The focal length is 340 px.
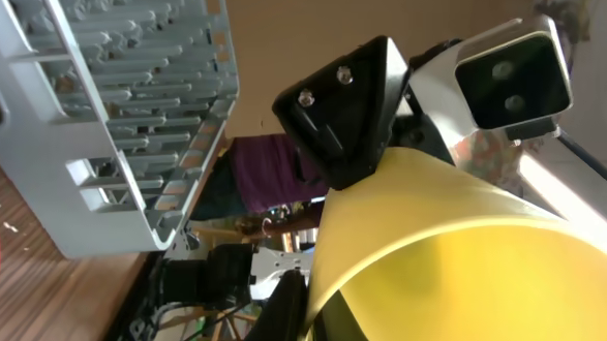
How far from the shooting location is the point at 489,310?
0.111m

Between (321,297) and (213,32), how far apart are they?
2.143 ft

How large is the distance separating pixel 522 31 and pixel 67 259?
43.8 centimetres

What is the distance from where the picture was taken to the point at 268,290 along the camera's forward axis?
1.553 feet

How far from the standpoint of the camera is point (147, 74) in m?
0.362

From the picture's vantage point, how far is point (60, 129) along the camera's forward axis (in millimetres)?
270

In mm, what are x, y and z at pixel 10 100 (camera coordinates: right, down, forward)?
(-222, -53, 256)

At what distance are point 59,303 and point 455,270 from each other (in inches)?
15.31

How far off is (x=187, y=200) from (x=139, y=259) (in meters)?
0.148

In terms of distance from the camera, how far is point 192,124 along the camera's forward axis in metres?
0.536

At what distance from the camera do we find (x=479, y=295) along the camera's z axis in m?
0.115

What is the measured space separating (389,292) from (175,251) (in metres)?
0.493

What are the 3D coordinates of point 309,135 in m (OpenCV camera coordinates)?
(0.003, -0.015, 0.142)

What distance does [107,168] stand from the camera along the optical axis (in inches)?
12.35

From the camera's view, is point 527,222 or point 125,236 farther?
point 125,236

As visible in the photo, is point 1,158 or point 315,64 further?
point 315,64

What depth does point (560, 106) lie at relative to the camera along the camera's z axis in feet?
0.518

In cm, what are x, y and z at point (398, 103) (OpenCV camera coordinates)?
(3.8, -2.7, 13.4)

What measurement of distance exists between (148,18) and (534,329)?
422mm

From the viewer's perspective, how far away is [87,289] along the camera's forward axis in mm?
386

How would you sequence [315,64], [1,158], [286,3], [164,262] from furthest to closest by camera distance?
[315,64], [286,3], [164,262], [1,158]

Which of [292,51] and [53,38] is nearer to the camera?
[53,38]

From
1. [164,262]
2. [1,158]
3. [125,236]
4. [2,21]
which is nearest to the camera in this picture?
[2,21]
